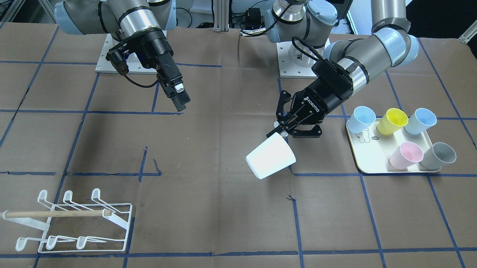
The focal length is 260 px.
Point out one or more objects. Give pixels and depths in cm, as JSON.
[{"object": "white wire cup rack", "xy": [56, 223], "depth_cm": 74.9}, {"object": "pink cup", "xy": [408, 153], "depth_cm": 88.1}, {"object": "grey cup", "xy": [440, 154], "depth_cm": 88.3}, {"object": "aluminium frame post", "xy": [221, 8], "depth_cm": 109.4}, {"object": "yellow cup", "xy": [393, 120], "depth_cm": 94.1}]
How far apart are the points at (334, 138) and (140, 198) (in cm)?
69.2
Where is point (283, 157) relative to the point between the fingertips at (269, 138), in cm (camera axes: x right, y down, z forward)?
2.5, 3.7, -2.9
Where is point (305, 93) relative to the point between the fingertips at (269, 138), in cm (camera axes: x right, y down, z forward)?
7.4, -9.6, -0.7
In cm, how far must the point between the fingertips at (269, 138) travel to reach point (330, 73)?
17.8
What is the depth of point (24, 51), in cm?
109.0
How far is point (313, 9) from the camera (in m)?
0.92
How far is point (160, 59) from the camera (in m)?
0.51
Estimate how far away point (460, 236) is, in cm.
79.2
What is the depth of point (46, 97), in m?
0.97
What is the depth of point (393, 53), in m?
0.51
